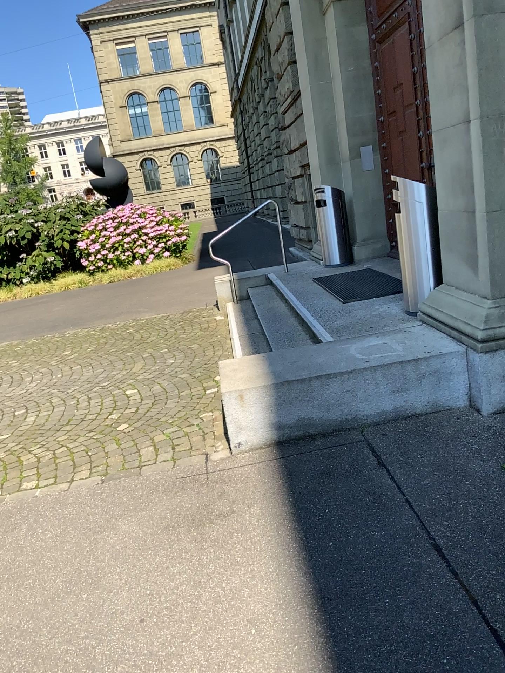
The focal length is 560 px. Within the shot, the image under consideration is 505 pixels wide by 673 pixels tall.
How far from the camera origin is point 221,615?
6.99 ft

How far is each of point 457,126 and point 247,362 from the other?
1879 mm

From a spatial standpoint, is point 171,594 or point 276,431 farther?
point 276,431

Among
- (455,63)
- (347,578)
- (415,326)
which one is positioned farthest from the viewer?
(415,326)

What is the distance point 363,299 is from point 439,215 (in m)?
1.30

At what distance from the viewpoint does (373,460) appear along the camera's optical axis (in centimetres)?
300

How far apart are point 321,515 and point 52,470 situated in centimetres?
188

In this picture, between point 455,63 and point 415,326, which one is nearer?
point 455,63

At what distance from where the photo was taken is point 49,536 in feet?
9.23

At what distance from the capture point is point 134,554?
2.58m

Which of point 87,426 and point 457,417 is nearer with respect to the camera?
point 457,417

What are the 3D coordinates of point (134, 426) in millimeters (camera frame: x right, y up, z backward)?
(-862, -712, -4145)

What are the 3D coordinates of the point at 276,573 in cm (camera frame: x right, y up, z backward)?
(10, -99, -229)

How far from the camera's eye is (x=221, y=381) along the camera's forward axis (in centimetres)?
345

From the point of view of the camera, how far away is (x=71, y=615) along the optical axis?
7.41 ft

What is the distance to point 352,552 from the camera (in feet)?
7.63

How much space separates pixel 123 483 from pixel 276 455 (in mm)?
890

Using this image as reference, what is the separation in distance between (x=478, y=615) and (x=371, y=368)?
5.25ft

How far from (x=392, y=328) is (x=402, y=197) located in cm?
94

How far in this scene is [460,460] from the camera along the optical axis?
286 centimetres

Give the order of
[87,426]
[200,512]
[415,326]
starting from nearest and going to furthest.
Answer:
1. [200,512]
2. [415,326]
3. [87,426]

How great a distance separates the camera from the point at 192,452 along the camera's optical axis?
369 centimetres

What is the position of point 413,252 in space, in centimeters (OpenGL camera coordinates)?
(116, 55, -406)
